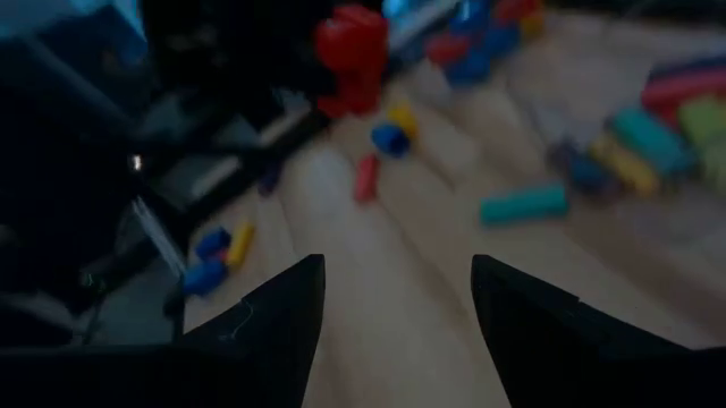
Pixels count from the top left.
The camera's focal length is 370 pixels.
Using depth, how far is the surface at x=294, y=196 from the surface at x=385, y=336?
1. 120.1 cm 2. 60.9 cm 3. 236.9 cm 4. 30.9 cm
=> 4
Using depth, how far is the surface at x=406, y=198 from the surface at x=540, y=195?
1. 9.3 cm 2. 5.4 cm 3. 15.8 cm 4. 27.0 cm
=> 3
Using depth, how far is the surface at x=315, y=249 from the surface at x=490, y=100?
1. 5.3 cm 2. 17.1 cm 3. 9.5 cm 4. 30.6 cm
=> 4
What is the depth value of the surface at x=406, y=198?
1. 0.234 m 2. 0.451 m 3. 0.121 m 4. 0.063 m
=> 2
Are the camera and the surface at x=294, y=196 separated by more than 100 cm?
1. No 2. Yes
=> 1
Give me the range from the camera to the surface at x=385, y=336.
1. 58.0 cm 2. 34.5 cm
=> 2
